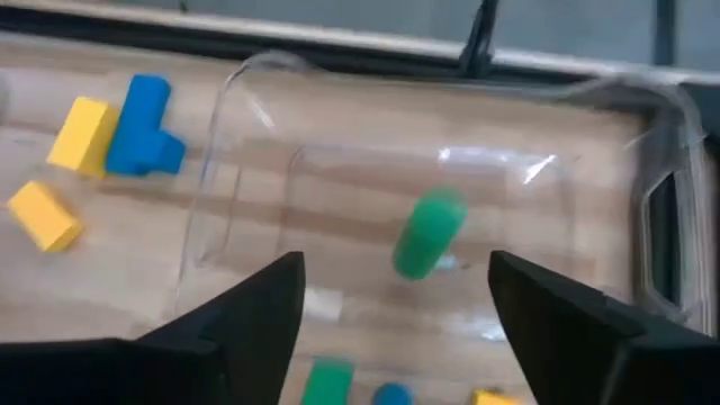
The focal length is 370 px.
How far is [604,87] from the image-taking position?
28.8 centimetres

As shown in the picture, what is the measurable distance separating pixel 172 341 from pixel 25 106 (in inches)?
16.84

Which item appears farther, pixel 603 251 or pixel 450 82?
pixel 450 82

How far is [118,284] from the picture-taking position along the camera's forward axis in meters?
0.30

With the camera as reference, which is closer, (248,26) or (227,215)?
(227,215)

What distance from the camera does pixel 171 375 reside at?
0.150 feet

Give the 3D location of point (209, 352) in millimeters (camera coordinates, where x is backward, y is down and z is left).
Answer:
(-55, 22, 24)

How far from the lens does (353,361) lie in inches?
10.78

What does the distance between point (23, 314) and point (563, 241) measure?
443 millimetres

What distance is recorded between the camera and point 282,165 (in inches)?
12.27

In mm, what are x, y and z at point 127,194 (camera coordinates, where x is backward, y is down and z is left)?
(-318, -9, 210)

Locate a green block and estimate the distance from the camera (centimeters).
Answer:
(428, 234), 26.8 centimeters

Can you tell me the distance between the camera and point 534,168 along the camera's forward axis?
11.57 inches

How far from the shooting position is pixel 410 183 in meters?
0.30

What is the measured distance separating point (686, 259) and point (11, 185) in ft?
1.83

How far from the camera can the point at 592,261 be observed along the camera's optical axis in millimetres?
275

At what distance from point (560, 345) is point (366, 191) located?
0.23 meters
